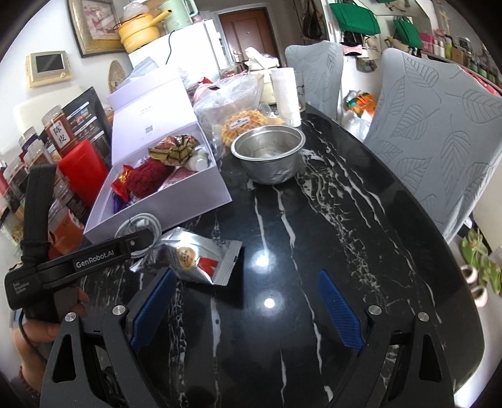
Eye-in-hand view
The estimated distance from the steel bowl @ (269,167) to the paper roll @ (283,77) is 23 centimetres.
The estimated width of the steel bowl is 8 centimetres.
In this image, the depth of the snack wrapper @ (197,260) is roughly 16 centimetres.
